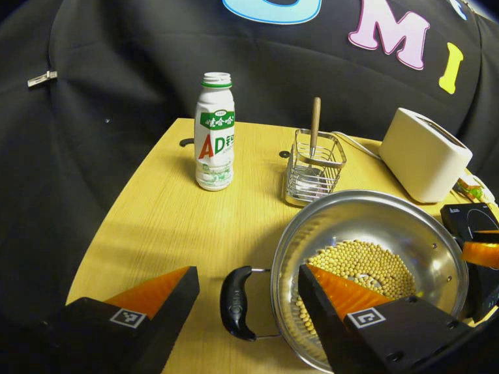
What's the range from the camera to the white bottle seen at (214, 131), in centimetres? about 26.4 cm
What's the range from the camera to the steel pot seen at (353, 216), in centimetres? about 26.4 cm
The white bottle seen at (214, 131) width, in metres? about 0.053 m
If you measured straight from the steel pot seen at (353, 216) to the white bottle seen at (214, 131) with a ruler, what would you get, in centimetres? about 22.7 cm
